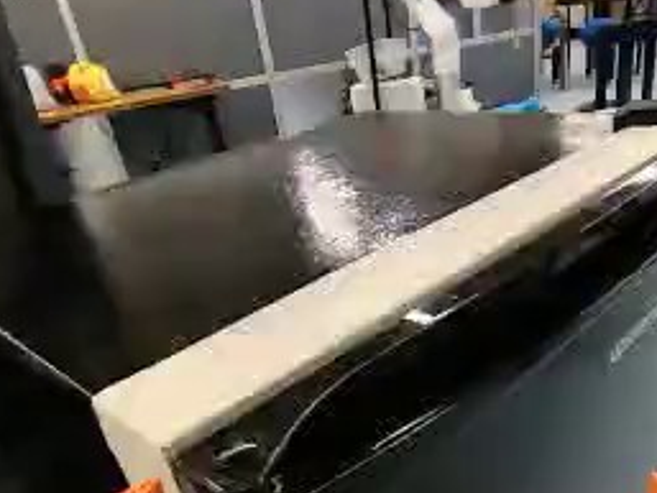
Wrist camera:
**Question:** Between the point at (400, 6) and the pale strip at pixel (377, 289), how far is it?
a: 1.7 m b: 5.8 m c: 3.1 m d: 10.6 m
**Answer:** c: 3.1 m

**Question:** How far away from the viewer does the point at (556, 151) sit?
a: 1.6 m b: 1.0 m c: 0.4 m d: 0.6 m
**Answer:** c: 0.4 m

**Question:** I'd like to know the distance between the point at (21, 238) and the point at (164, 54).
a: 20.6 m b: 2.7 m c: 10.4 m d: 5.3 m
**Answer:** b: 2.7 m

**Question:** How distant is the point at (292, 100) from the point at (134, 77)?
a: 3.5 m b: 1.6 m c: 7.4 m d: 0.8 m
**Answer:** d: 0.8 m

**Question:** Which is closer: the pale strip at pixel (377, 289), the point at (21, 238)?
a: the pale strip at pixel (377, 289) b: the point at (21, 238)
**Answer:** a: the pale strip at pixel (377, 289)

**Question:** Where along the depth axis is the point at (400, 6), counting from the camera?
a: 4.9 m b: 3.1 m
**Answer:** b: 3.1 m

**Question:** For this image, determine the depth of the point at (164, 54).
a: 2.9 m b: 13.9 m c: 6.4 m
**Answer:** a: 2.9 m

